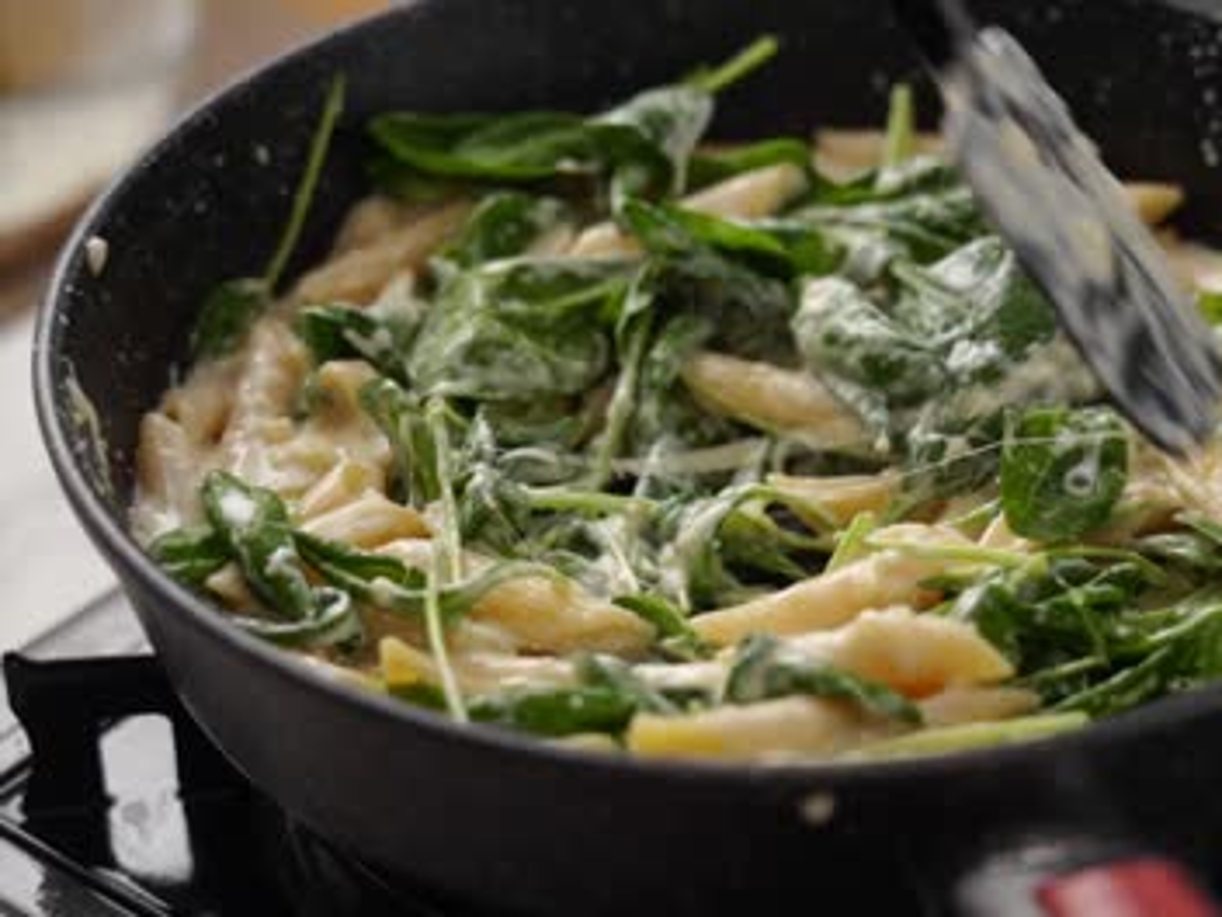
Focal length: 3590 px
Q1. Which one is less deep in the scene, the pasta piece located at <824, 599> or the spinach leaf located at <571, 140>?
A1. The pasta piece

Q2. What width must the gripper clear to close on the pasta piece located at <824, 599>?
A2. 0.9 cm

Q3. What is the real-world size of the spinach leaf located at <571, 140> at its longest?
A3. 8.7 cm

